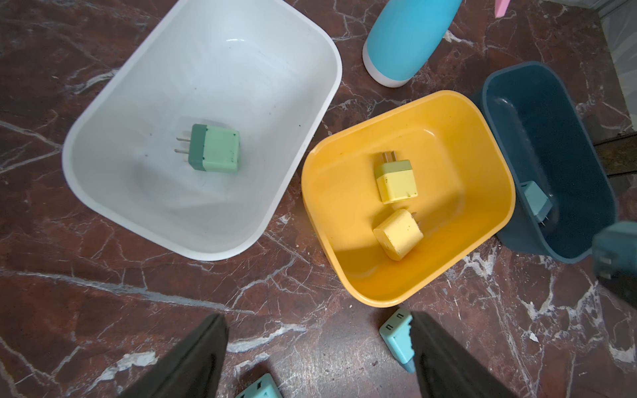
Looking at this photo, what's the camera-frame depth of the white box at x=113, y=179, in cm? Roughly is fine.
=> 20
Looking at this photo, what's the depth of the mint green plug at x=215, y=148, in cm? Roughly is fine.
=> 23
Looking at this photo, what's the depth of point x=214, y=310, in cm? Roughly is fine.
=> 23
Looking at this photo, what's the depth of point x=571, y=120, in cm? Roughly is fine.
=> 32
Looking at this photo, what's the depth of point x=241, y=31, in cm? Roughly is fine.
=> 27
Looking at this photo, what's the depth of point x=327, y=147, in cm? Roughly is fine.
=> 22
